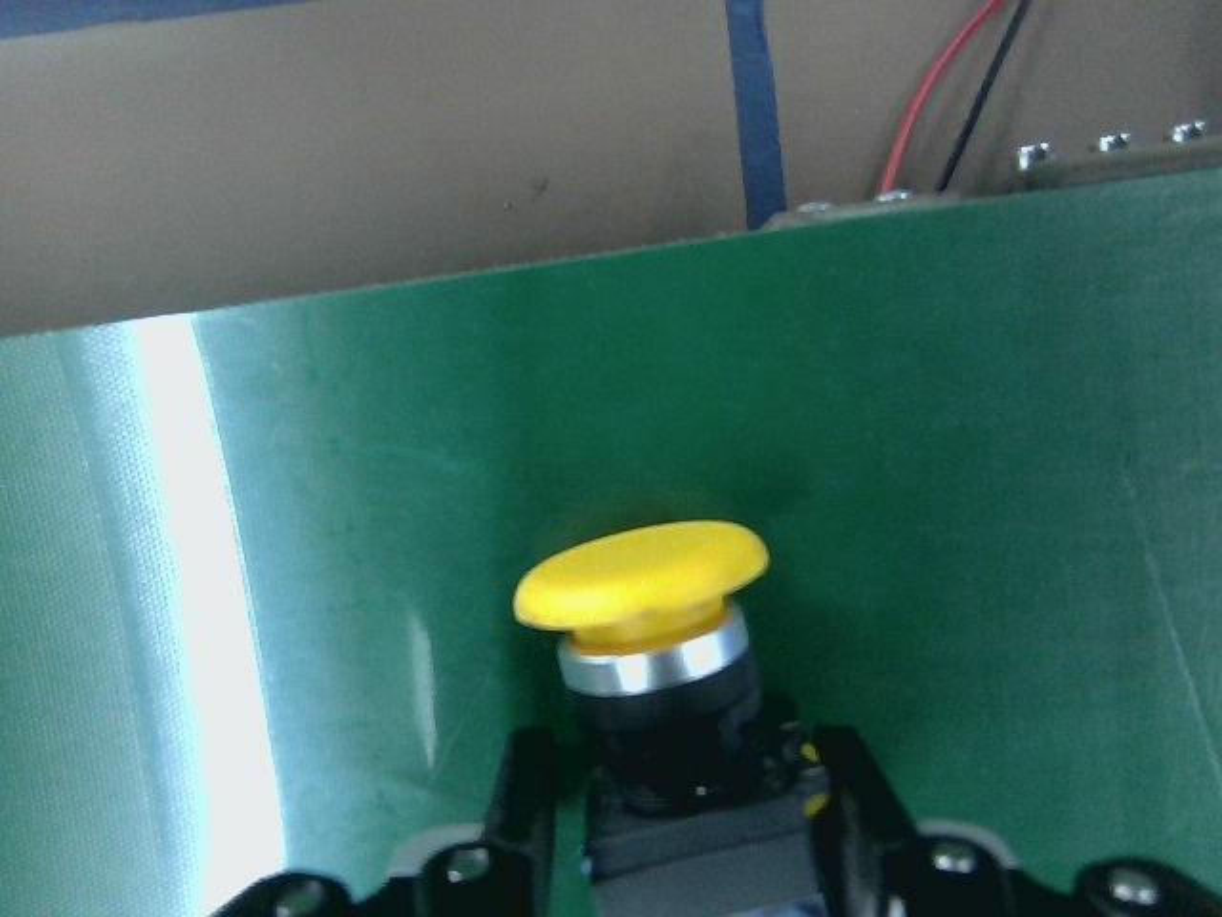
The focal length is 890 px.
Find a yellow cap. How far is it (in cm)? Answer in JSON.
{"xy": [638, 591], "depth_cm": 13.3}
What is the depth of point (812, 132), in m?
0.22
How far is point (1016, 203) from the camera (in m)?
0.15
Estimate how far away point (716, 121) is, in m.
0.22
